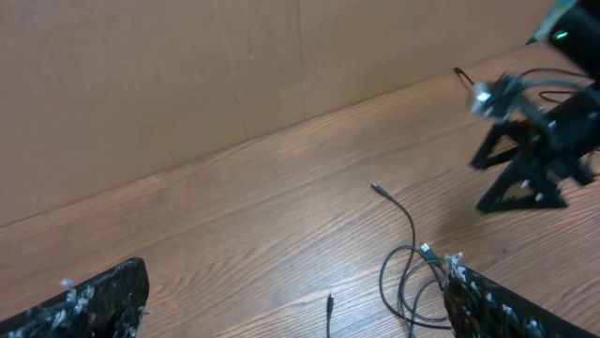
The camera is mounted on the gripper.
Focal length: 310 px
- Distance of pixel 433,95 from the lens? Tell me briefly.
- From the lens, pixel 433,95 is about 778 mm away.
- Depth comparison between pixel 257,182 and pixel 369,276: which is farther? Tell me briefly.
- Depth comparison of pixel 257,182 and pixel 369,276: the farther is pixel 257,182.
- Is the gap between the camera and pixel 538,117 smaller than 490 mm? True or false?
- true
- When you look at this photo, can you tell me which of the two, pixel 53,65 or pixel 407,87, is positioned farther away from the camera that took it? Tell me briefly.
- Of pixel 53,65 and pixel 407,87, the more distant from the viewpoint is pixel 407,87.
